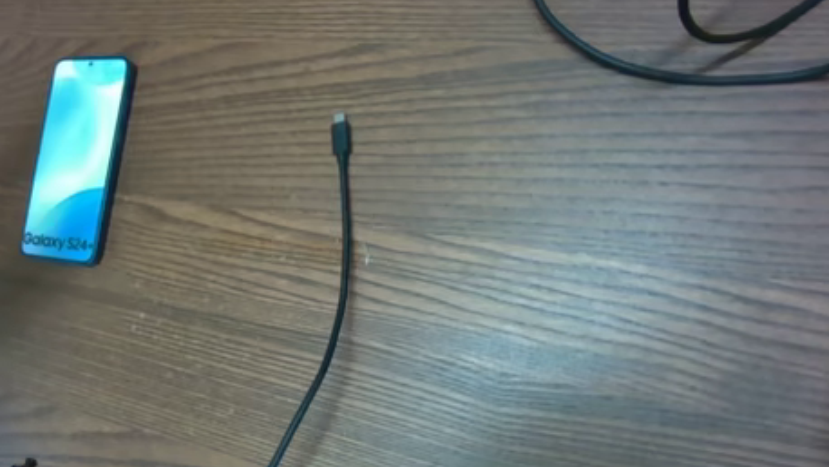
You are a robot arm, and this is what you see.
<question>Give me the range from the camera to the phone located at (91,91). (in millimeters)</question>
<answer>approximately 444 mm</answer>
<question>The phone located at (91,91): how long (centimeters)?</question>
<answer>approximately 15.6 cm</answer>
